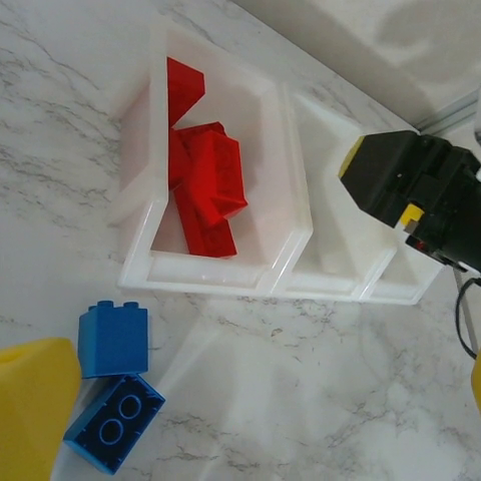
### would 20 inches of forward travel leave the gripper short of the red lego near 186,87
no

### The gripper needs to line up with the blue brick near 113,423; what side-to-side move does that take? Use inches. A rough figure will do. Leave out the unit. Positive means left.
4

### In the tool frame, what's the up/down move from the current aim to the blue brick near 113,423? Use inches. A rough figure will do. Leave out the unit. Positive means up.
-5

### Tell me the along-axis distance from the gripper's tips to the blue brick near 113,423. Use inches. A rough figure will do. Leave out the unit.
3

